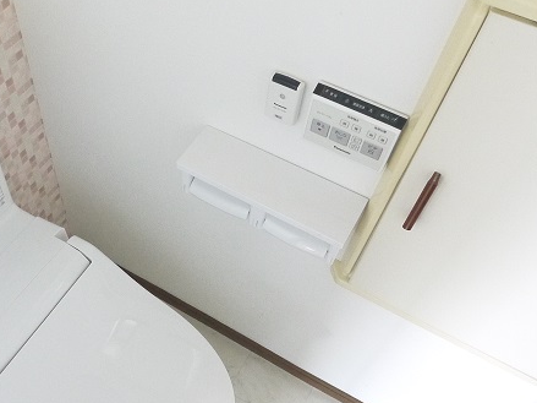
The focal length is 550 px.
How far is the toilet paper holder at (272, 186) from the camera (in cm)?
99.7
